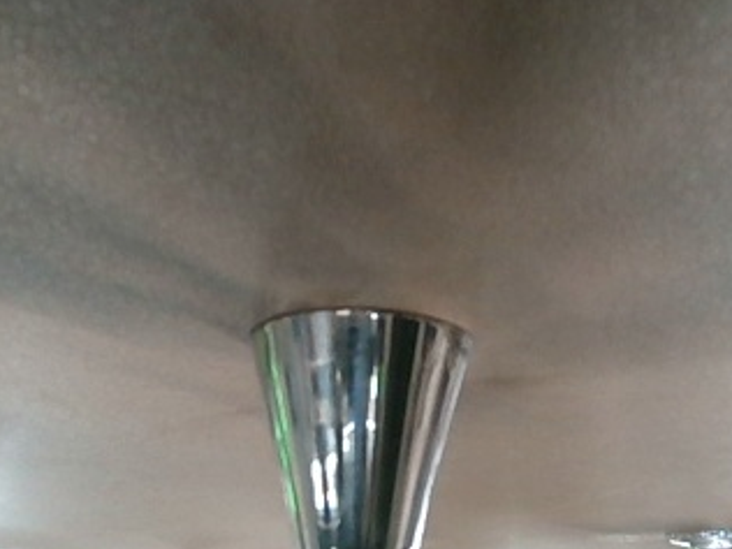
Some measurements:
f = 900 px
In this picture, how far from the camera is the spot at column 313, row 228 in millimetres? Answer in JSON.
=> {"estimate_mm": 115}
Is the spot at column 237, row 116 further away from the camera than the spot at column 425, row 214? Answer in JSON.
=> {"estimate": false}
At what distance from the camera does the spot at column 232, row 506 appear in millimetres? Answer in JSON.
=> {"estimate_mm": 404}
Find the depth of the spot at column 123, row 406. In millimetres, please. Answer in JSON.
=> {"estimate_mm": 213}
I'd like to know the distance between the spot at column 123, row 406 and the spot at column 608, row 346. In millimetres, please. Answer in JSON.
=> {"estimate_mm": 115}
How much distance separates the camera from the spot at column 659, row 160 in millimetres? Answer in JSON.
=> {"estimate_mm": 97}
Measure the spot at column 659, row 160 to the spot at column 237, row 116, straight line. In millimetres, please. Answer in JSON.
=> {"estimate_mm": 45}
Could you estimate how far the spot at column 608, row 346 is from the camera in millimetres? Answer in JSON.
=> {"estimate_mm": 162}
